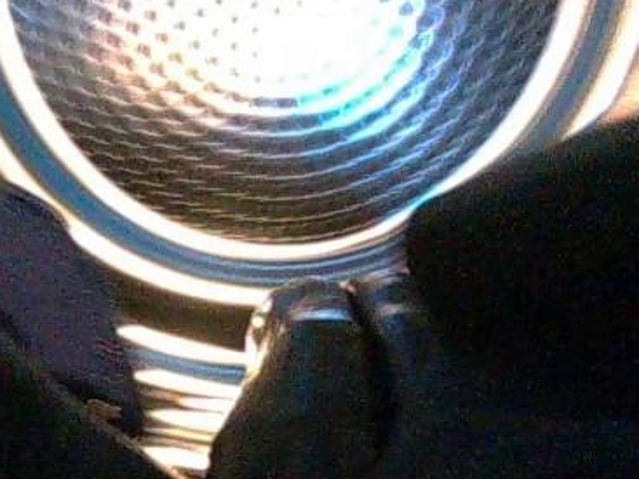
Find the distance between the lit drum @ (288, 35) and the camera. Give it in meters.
That's 0.407 m.
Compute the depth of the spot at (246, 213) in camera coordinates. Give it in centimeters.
The spot at (246, 213) sits about 42.5 cm away.
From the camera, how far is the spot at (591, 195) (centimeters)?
Around 7.3 cm.
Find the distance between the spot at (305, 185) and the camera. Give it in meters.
About 0.424 m.
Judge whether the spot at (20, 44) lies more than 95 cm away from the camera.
No
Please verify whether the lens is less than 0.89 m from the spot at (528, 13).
Yes
